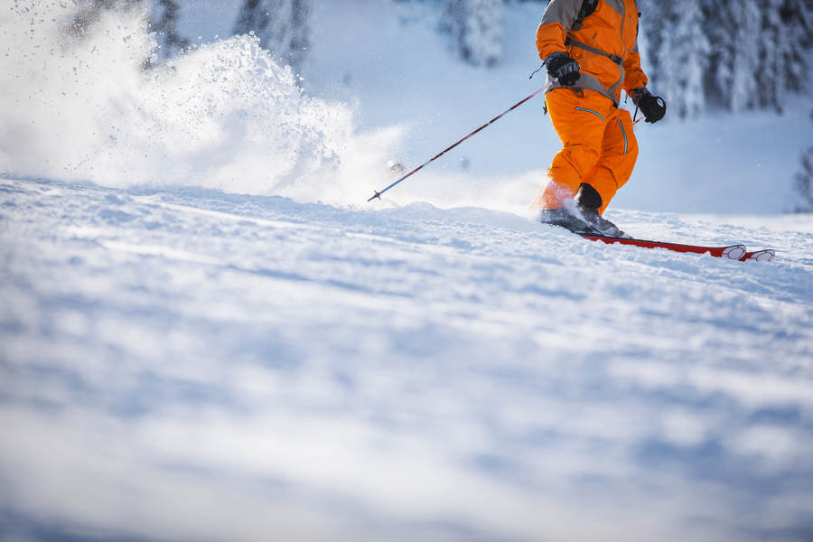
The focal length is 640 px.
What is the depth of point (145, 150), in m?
3.913
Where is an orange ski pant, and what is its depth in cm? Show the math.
Location: (588, 147)
Edge pixels: (562, 206), (596, 92)
Size in the image = √((596 - 562)² + (206 - 92)²) = 119 px
Actual size ≈ 67.6 cm
Depth = focal length × actual size / size in the image = 640 × 67.6 / 119 = 363.6 cm
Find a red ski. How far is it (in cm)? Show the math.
Location: (686, 247)
Edge pixels: (582, 235), (771, 256)
Size in the image = √((771 - 582)² + (256 - 235)²) = 190 px
Actual size ≈ 98.1 cm
Depth = focal length × actual size / size in the image = 640 × 98.1 / 190 = 330.4 cm
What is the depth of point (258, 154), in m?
4.096
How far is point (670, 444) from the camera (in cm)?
145.3
